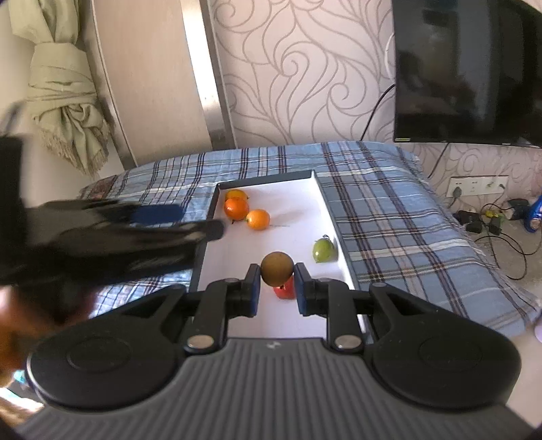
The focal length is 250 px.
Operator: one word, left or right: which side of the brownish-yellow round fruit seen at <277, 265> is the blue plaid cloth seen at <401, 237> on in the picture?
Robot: Right
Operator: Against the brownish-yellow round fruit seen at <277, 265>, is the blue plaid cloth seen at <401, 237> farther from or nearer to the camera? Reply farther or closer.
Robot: Farther
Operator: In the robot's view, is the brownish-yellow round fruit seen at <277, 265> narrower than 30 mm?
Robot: Yes
